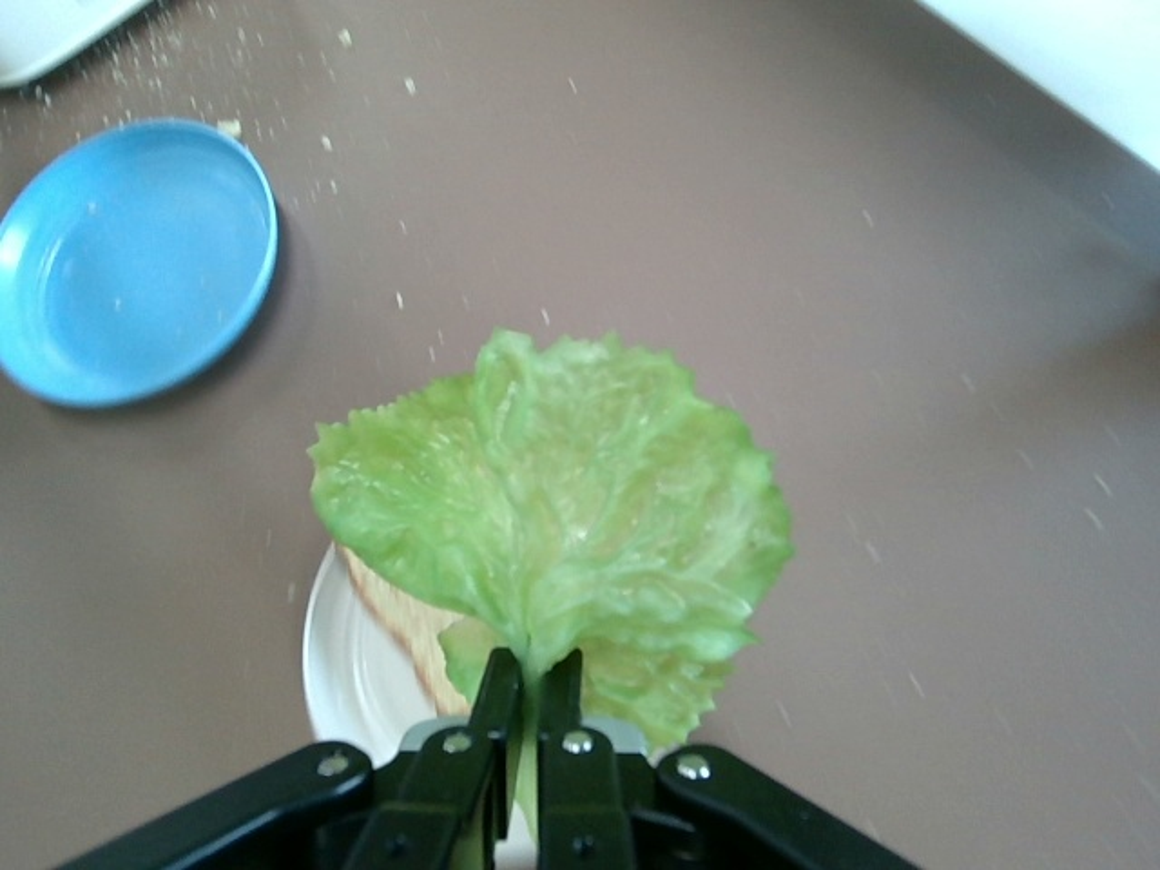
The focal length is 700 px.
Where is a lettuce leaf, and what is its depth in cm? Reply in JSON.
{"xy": [557, 493], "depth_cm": 15.6}
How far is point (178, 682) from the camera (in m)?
0.381
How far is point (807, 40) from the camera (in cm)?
46.1
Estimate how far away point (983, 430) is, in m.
0.373
